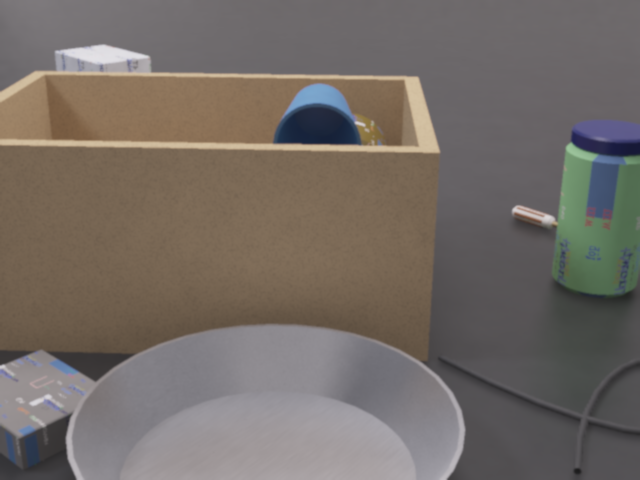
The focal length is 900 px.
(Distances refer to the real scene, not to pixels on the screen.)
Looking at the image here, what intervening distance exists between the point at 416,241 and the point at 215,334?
0.163m

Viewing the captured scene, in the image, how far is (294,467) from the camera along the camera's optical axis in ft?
1.865

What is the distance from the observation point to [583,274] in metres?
0.801

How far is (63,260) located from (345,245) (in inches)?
8.48

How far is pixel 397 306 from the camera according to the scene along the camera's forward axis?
68.5 cm

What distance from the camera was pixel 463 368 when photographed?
26.94 inches

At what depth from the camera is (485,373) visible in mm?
685

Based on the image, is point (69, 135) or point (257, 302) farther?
point (69, 135)

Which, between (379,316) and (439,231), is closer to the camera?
(379,316)

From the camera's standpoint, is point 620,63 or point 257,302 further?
point 620,63

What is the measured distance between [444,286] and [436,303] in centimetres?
3.8

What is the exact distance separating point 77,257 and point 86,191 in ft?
0.179

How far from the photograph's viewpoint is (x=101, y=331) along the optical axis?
0.704 m

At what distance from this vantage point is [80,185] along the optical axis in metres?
0.659

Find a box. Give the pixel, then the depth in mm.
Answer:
(37, 406), 593 mm

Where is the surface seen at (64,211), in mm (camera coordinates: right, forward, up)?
(-190, 667, 21)

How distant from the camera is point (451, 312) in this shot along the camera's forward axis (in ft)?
2.563

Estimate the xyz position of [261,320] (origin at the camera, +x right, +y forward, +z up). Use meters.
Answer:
(-0.045, 0.695, -0.062)
